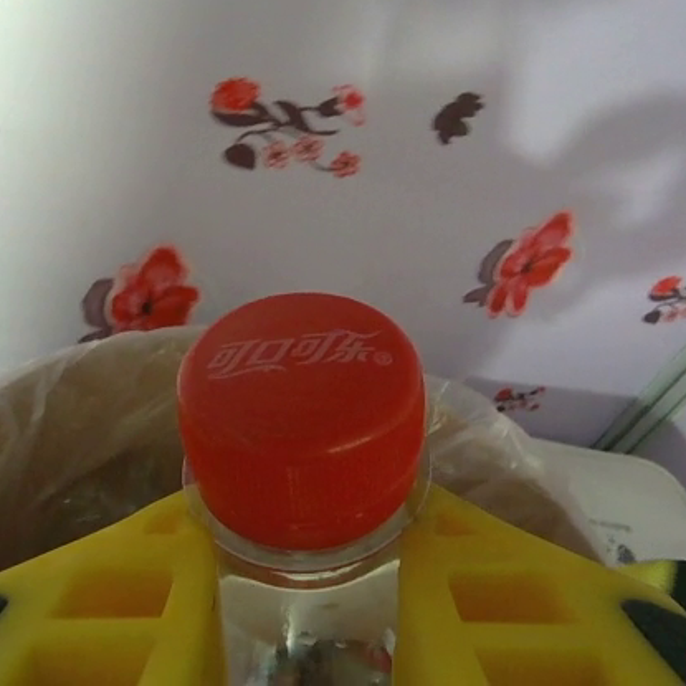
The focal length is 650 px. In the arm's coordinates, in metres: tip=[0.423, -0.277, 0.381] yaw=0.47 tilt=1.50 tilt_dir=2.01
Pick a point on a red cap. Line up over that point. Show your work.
Red cap: pixel (301, 414)
Spot straight below the gripper: (308, 491)
Offset right in the picture ≈ -0.012 m
Offset up in the picture ≈ -0.013 m, ignoring height (the point only appears above the landing spot because of the viewpoint)
Picture right, in the arm's axes = (cos(yaw), sin(yaw)) = (cos(0.47), sin(0.47)) = (0.892, 0.453)
Picture up, in the arm's axes = (-sin(yaw), cos(yaw)) = (-0.453, 0.892)
Move = offset right * picture right + offset up * picture up = -0.012 * (0.892, 0.453) + (-0.013) * (-0.453, 0.892) = (-0.005, -0.017) m
New position = tip + move = (0.423, -0.277) + (-0.005, -0.017) = (0.418, -0.294) m
Distance to move = sqrt((-0.005)^2 + (-0.017)^2) = 0.018 m
Lined up before moving (within 0.02 m)? 0.018 < 0.02, so yes
